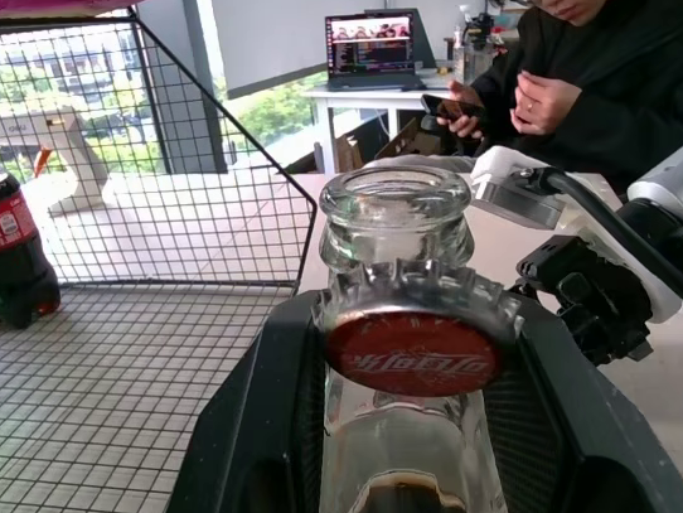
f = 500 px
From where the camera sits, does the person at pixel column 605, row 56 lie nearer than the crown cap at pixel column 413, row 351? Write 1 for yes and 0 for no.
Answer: 0
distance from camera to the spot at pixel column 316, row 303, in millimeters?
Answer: The spot at pixel column 316, row 303 sits about 83 mm away.
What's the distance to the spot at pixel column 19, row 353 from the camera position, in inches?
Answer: 13.1 in.
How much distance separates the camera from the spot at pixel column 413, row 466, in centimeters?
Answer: Roughly 9.6 cm.
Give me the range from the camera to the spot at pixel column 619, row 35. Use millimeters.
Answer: Roughly 825 mm.
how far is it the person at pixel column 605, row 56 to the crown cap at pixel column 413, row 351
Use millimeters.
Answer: Approximately 949 mm.
